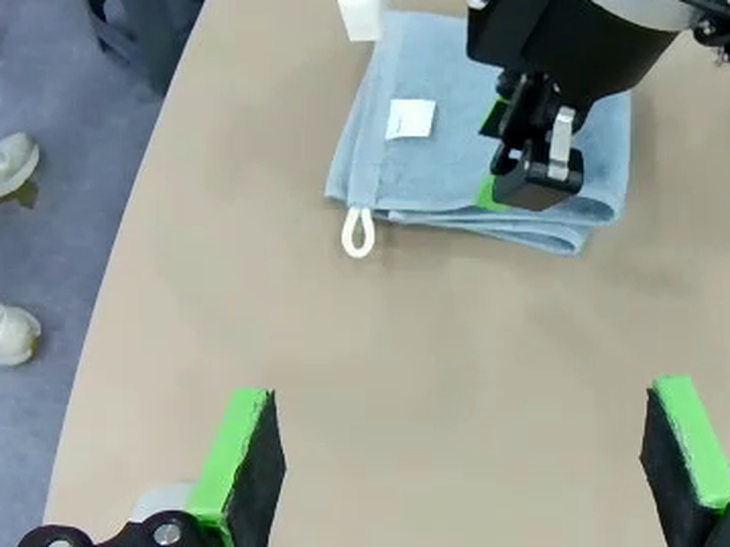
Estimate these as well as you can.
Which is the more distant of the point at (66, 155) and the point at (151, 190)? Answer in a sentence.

In this photo, of the point at (66, 155) and the point at (151, 190), the more distant one is the point at (66, 155).

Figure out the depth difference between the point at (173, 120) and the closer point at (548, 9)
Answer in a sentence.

Behind the point at (548, 9), at a greater camera distance, sits the point at (173, 120), by 243 millimetres.

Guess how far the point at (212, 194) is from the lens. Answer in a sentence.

The distance from the camera to the point at (212, 194) is 502 millimetres.

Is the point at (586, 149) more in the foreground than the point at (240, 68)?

Yes.

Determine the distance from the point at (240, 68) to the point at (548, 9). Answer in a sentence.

Between the point at (240, 68) and the point at (548, 9), the distance is 312 millimetres.

